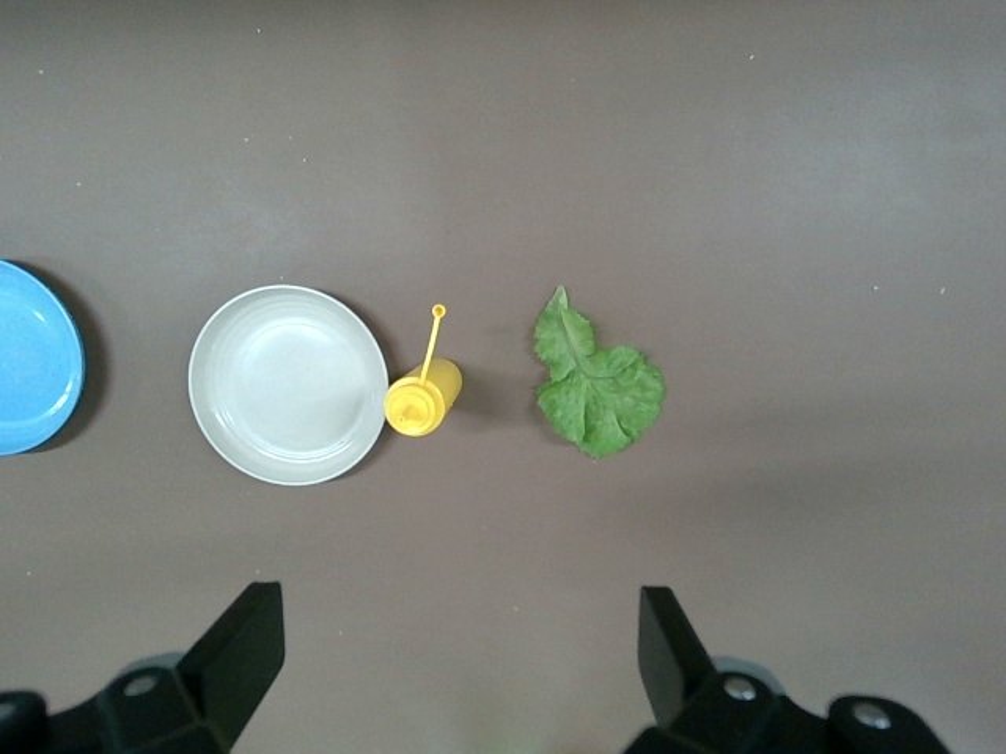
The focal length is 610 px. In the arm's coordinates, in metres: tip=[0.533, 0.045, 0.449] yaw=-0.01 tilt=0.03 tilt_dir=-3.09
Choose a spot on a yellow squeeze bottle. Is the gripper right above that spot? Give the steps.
Yellow squeeze bottle: at (420, 399)
Spot straight below the gripper: (507, 385)
Offset right in the picture: about -0.061 m
Offset up in the picture: about 0.010 m (measured in the arm's xy plane; from this camera angle, the point appears below the landing spot)
Picture right, in the arm's axes = (cos(yaw), sin(yaw)) = (cos(-0.01), sin(-0.01)) = (1.000, -0.010)
Picture up, in the arm's axes = (-sin(yaw), cos(yaw)) = (0.010, 1.000)
Move = offset right * picture right + offset up * picture up = -0.061 * (1.000, -0.010) + 0.010 * (0.010, 1.000) = (-0.061, 0.011) m
Goal = tip + move = (0.533, 0.045) + (-0.061, 0.011) = (0.472, 0.056) m
Distance to move = sqrt((-0.061)^2 + 0.011^2) = 0.062 m
Lined up (within 0.02 m)? 0.062 >= 0.02, so no
